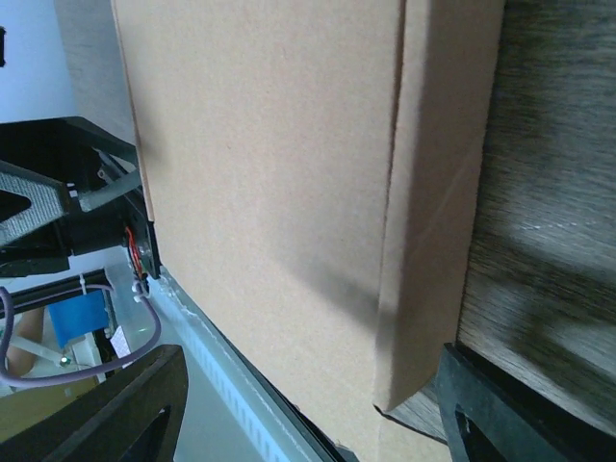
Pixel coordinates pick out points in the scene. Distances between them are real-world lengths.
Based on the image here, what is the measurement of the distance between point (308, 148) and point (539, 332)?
0.075 meters

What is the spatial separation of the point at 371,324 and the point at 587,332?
4.9 centimetres

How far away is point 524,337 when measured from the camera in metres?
0.097

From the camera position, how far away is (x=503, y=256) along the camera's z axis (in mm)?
96

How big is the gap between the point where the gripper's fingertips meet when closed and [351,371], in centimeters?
2.1

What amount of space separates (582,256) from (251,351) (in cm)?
13.2

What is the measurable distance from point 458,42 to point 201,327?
0.289 m

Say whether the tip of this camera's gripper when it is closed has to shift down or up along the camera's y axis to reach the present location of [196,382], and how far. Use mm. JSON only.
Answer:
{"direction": "down", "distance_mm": 118}

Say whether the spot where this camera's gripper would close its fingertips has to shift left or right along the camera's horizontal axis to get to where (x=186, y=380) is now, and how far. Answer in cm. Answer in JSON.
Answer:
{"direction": "left", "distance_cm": 3.2}

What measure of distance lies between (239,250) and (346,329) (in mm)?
61

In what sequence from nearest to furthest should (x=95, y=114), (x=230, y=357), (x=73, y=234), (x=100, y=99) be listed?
(x=230, y=357) < (x=73, y=234) < (x=100, y=99) < (x=95, y=114)

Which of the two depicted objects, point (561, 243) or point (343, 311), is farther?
point (343, 311)

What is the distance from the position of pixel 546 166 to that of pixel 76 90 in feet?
2.023

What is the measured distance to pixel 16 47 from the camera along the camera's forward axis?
54.7 cm

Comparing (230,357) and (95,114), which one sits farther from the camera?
(95,114)

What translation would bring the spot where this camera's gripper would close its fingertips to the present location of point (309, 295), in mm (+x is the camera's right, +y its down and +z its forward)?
(-1, -14, 22)

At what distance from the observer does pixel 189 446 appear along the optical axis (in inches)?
19.60

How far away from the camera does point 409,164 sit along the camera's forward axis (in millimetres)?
78

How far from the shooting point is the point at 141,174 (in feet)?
0.779

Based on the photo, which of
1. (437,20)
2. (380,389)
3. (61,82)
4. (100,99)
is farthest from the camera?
(61,82)

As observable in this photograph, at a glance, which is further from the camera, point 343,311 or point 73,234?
point 73,234

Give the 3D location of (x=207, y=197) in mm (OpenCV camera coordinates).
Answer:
(-42, -14, 161)

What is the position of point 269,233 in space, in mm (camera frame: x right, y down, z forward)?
(-13, 1, 127)

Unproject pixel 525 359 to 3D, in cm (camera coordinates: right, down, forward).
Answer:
(5.8, 3.4, 9.9)

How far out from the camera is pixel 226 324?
18.8 centimetres

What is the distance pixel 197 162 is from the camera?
0.160 m

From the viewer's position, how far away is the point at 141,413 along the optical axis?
69 mm
